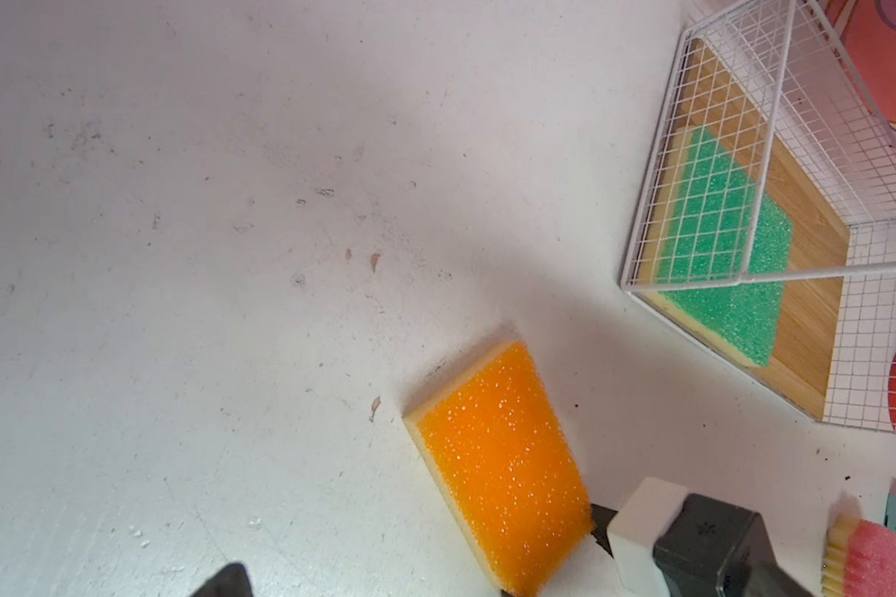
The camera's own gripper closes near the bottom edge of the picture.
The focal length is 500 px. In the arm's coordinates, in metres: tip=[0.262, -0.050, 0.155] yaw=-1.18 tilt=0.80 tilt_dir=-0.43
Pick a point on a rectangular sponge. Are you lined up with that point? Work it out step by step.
Rectangular sponge: at (486, 431)
Spot straight below the gripper: (291, 452)
Gap right in the picture ≈ 0.088 m
Gap up in the picture ≈ 0.001 m
Picture right, in the arm's axes = (cos(yaw), sin(yaw)) = (cos(-1.18), sin(-1.18)) = (0.381, -0.925)
Picture up, in the arm's axes = (-sin(yaw), cos(yaw)) = (0.925, 0.381)
Move = gap right × picture right + gap up × picture up = 0.088 × (0.381, -0.925) + 0.001 × (0.925, 0.381) = (0.034, -0.081) m
Target = tip + move = (0.262, -0.050) + (0.034, -0.081) = (0.296, -0.131) m
Length of the move = √(0.034² + (-0.081)²) = 0.088 m
Lined up (within 0.02 m)? 0.088 ≥ 0.02, so no
